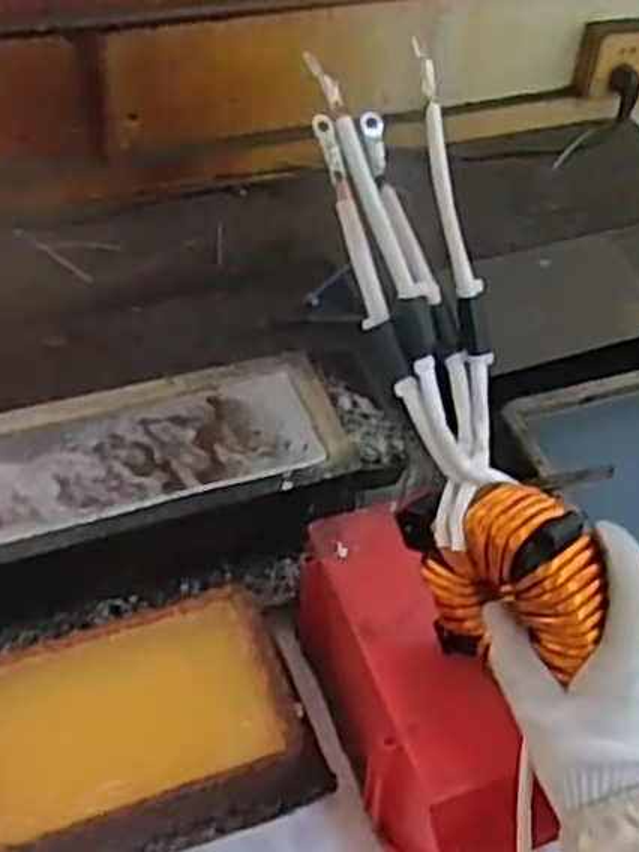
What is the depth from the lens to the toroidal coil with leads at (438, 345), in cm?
52.9
